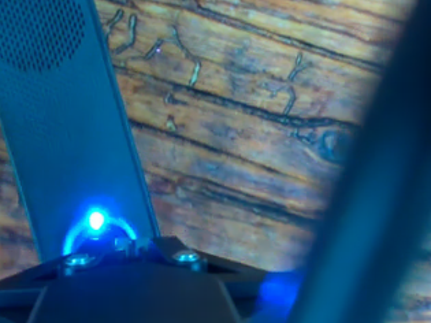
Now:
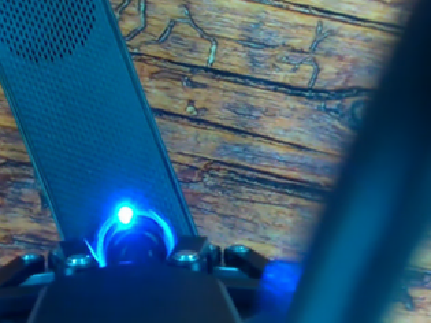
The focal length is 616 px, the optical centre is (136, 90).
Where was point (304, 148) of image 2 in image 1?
[274, 171]
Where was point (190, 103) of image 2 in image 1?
[170, 118]
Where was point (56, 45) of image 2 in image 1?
[45, 57]
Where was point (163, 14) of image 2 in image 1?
[152, 32]
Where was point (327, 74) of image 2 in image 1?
[303, 103]
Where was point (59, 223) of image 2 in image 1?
[32, 223]
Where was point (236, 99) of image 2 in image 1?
[214, 118]
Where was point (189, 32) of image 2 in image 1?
[175, 51]
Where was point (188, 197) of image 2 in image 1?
[158, 208]
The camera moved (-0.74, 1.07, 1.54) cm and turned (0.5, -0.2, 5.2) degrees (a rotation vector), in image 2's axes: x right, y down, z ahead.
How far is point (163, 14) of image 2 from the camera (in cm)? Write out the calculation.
In image 1: (152, 32)
Lens distortion: small
Corrected for the turn = (152, 32) rotated by (-0.5, 0.2, -5.2) degrees = (149, 36)
Parallax in y = 36 - 14 = 22 px
Pixels from centre = 36 - 90 = -54 px
Depth = (focal length · move down - pixels from centre · move ahead) / parallax = (616 · 1.07 - (-54) · 1.54) / 22 = (659.12 - (-83.16)) / 22 = 742.28 / 22 = 33.7 cm
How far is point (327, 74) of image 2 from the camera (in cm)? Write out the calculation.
In image 1: (303, 103)
Lens distortion: small
Corrected for the turn = (303, 103) rotated by (-0.5, 0.2, -5.2) degrees = (306, 93)
Parallax in x = 306 - 327 = -21 px
Pixels from centre = 306 - 136 = 170 px
Depth = (focal length · move right - pixels from centre · move ahead) / parallax = (616 · (-0.74) - 170 · 1.54) / (-21) = (-455.84 - 261.8) / (-21) = -717.64 / (-21) = 34.2 cm
